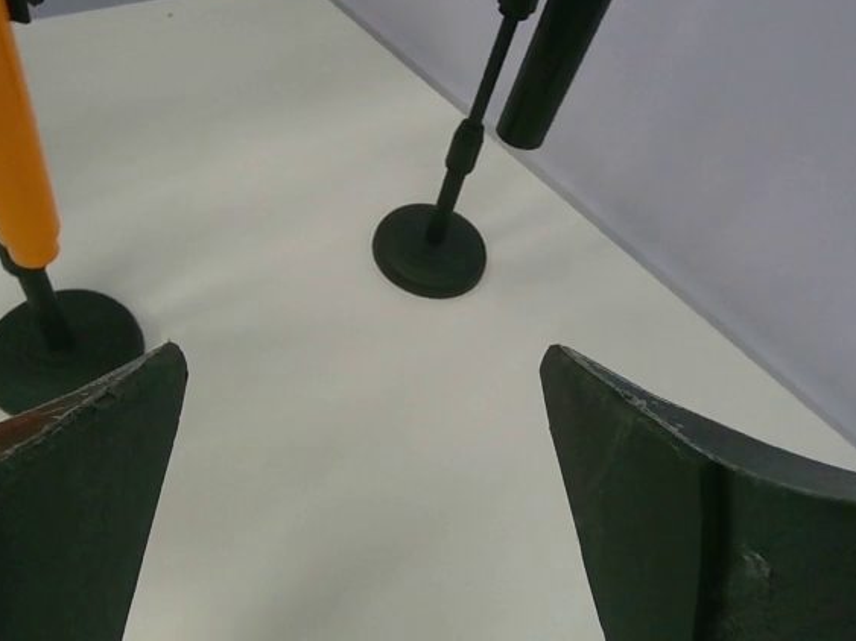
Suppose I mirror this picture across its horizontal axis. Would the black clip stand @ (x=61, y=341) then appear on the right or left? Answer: left
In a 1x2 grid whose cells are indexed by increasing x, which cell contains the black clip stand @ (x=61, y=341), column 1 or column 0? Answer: column 0
